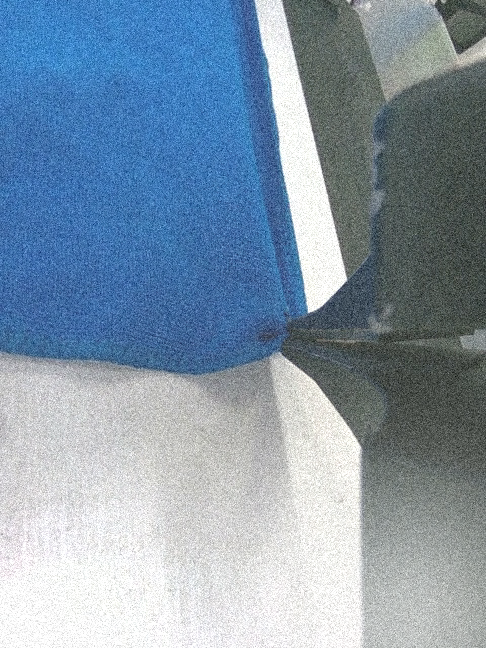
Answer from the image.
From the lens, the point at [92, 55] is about 14.7 centimetres away.
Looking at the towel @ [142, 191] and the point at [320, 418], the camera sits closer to the towel @ [142, 191].
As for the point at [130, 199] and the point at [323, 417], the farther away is the point at [323, 417].
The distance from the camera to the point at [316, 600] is 13.9 centimetres.
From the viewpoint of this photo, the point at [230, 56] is 20.6 centimetres away.
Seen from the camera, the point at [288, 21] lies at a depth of 28.3 centimetres.
